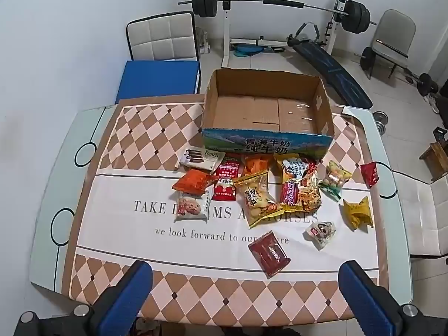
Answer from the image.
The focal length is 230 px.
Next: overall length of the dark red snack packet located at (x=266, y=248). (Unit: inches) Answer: 3.6 inches
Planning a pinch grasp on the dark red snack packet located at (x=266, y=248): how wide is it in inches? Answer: 2.5 inches
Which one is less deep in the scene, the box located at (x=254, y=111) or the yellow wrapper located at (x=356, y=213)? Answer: the yellow wrapper
